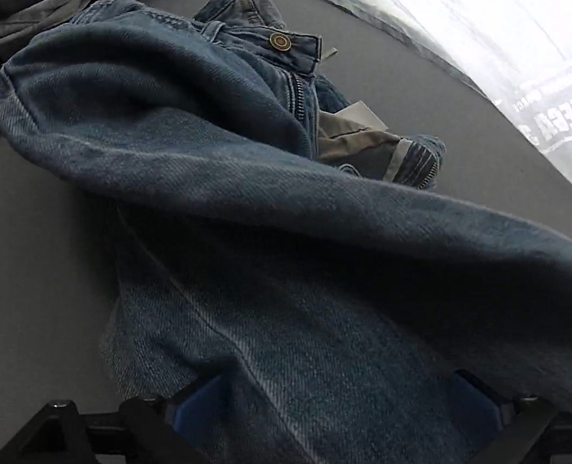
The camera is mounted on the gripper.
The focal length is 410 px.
Camera distance of the grey table at (1, 277)? It may not be in the frame, in which case answer "unknown".
20.8 centimetres.
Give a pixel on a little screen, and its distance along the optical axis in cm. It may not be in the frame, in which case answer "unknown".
unknown
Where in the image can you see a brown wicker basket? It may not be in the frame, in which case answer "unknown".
unknown
